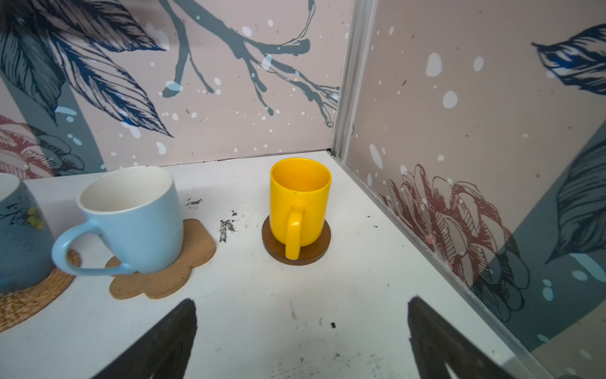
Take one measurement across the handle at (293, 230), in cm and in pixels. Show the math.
Actual span: about 5.9 cm
Endpoints: (291, 259), (296, 207)
Span in the image = sqrt((296 - 291)^2 + (259 - 207)^2) = 52 px
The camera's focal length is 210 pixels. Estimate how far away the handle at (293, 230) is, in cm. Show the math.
Distance = focal length * actual span / span in the image = 210 * 5.9 / 52 = 23.8 cm
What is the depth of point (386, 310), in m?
0.258
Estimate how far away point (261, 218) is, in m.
0.368
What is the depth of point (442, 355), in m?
0.073
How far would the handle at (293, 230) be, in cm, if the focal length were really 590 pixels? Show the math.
Distance = focal length * actual span / span in the image = 590 * 5.9 / 52 = 66.9 cm
